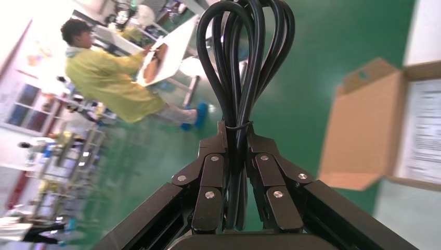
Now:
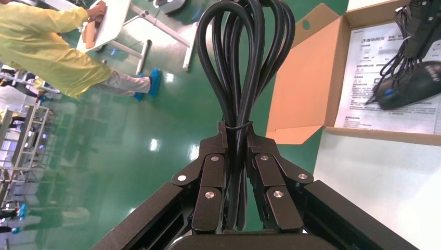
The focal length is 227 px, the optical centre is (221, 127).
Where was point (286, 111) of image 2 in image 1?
[339, 155]
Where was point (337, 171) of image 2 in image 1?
[400, 223]
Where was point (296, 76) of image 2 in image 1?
[351, 122]
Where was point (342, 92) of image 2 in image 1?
[402, 142]
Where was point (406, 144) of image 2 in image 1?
out of view
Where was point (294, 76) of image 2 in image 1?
[348, 121]
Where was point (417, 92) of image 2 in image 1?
out of view
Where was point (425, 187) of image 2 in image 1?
out of view
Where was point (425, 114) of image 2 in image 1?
out of view
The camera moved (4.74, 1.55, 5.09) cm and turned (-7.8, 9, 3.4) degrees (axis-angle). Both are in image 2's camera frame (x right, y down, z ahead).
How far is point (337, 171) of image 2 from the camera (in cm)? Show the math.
Same point in image 1: (400, 223)
Lens distortion: small
Without the rotation = (400, 223) rotated by (7.8, -9, -3.4) degrees = (346, 173)
Parallax in x = 346 - 337 = 9 px, too small to triangulate
Estimated depth ≈ 44.5 cm
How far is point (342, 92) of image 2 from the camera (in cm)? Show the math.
Same point in image 1: (402, 142)
Lens distortion: small
Without the rotation = (402, 142) rotated by (7.8, -9, -3.4) degrees = (350, 102)
Parallax in y = 102 - 92 = 10 px
Pixels from centre = 102 - 127 = -25 px
Depth = (focal length · move down - pixels from centre · move ahead) / parallax = (227 · 1.55 - (-25) · 5.09) / 10 = (351.85 - (-127.25)) / 10 = 479.1 / 10 = 47.9 cm
